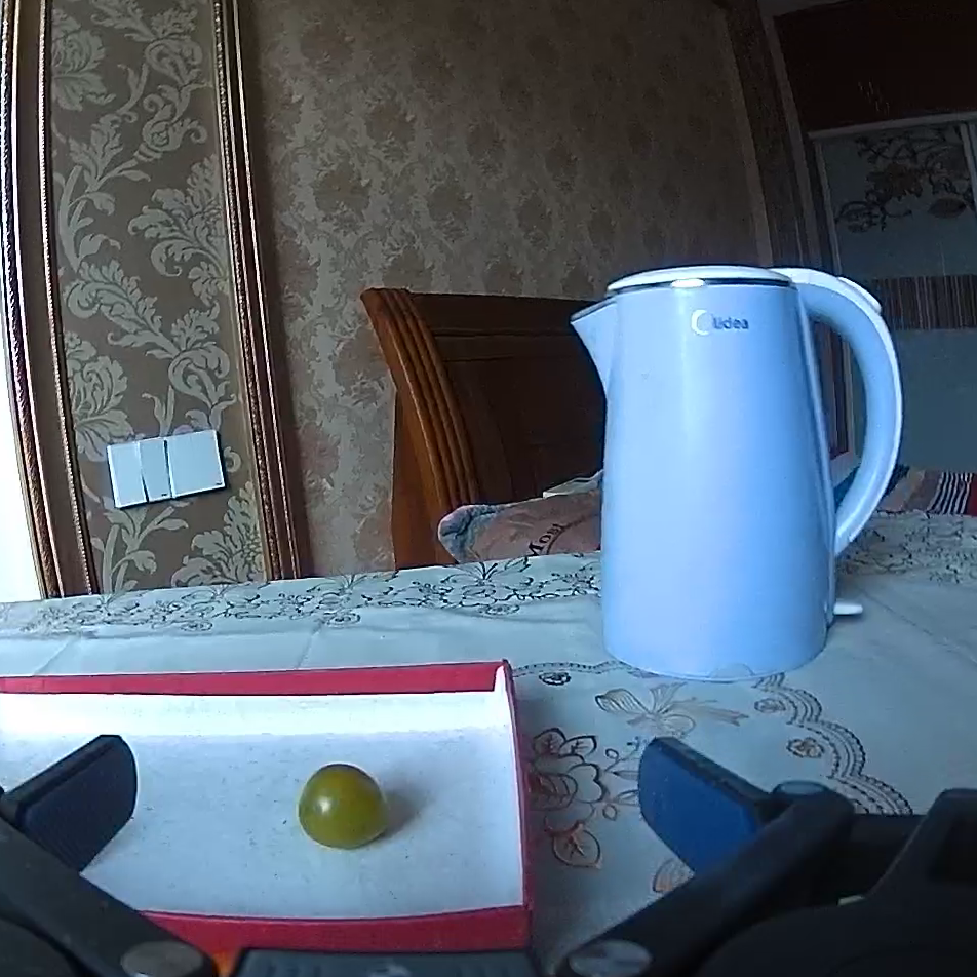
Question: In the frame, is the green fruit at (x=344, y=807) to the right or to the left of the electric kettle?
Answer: left

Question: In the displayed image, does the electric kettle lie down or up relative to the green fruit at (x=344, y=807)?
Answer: up

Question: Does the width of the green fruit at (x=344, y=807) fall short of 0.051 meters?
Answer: yes

